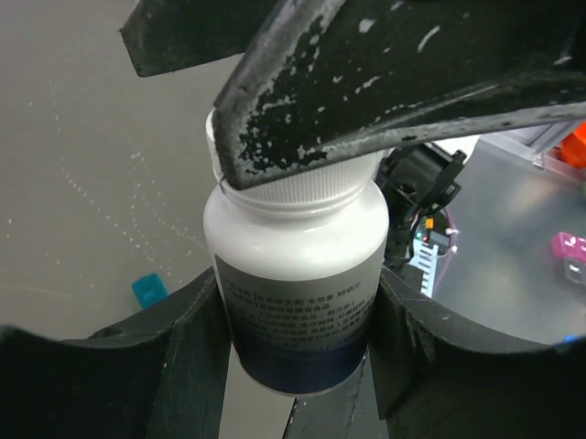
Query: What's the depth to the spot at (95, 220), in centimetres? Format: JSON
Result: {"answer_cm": 42.8}
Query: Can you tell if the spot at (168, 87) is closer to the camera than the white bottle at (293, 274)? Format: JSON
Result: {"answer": false}
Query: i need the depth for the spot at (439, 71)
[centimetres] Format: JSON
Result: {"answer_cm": 5.9}
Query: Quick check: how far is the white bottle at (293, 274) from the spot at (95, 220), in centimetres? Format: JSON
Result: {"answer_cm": 42.4}
